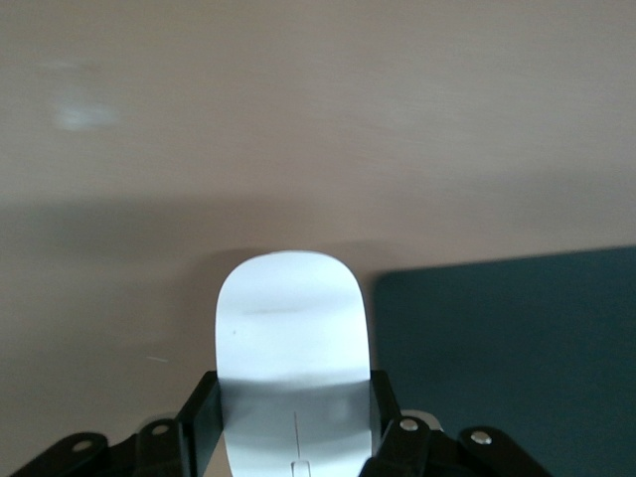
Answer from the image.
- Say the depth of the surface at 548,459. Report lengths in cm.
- 23.7 cm
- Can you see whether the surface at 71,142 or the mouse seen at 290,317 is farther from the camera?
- the surface at 71,142
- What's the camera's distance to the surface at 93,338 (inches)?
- 7.8 in
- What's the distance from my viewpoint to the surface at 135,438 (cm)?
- 11.6 cm
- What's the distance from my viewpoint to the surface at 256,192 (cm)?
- 19.1 cm
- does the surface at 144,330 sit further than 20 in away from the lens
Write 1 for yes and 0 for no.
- 0
